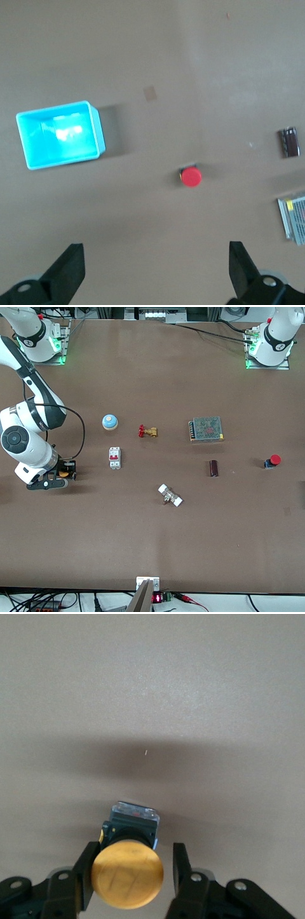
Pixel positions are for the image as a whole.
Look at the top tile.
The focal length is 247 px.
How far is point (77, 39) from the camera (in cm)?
52.3
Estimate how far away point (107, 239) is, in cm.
56.3
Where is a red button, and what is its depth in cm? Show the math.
Location: (190, 176)
Edge pixels: (187, 165), (194, 187)
Apparent span = √((194 - 187)² + (187 - 165)²) = 23 px
Physical span ≈ 4.3 cm
Distance = focal length · physical span / apparent span = 247 · 4.3 / 23 = 46.2 cm
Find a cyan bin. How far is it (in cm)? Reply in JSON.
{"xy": [60, 134], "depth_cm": 54.2}
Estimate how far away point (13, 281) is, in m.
0.573
